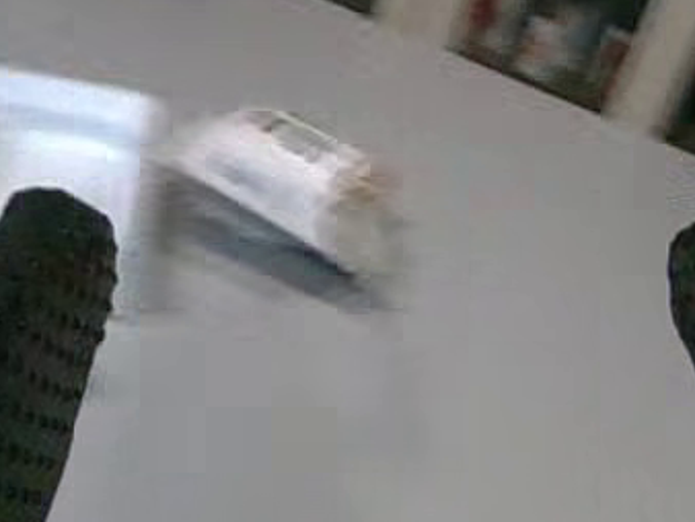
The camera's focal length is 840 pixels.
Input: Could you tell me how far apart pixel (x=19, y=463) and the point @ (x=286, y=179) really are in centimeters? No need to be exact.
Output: Just about 27cm.
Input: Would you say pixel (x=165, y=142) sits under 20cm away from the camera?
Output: no
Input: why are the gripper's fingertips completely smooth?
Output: they aren't smooth, they're covered in little bumps.
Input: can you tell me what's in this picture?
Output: a blurry, mostly white object sits on a pale surface, with dark bumpy gripper fingertips at the left and right edges.
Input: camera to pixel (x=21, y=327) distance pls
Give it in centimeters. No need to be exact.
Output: Its depth is about 7cm.
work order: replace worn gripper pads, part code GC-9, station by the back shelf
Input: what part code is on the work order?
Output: GC-9
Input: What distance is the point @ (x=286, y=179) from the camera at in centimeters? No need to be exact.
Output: About 34cm.
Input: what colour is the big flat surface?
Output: light grey
